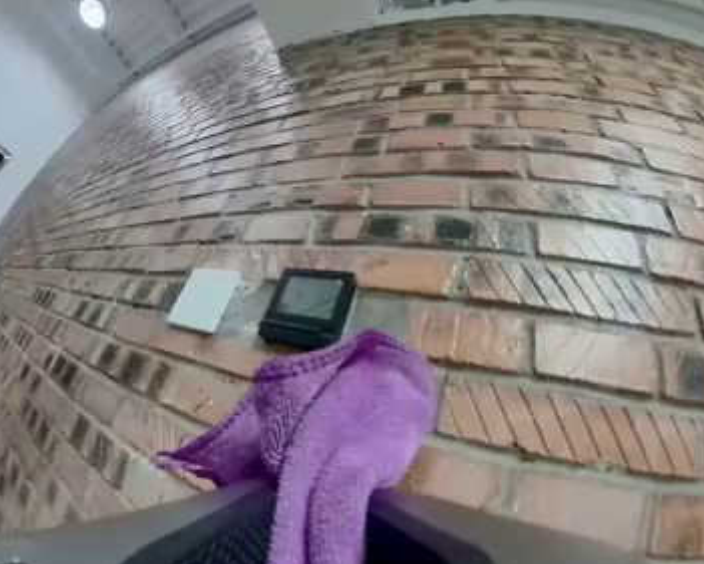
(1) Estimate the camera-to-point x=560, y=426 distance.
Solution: 19.7 cm.
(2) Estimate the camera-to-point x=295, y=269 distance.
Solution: 34.1 cm.
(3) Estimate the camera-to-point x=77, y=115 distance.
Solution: 363.5 cm.
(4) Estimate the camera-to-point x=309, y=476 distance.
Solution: 7.9 cm.
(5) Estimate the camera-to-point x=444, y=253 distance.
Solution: 31.7 cm.
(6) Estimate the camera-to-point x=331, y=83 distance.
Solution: 66.7 cm.
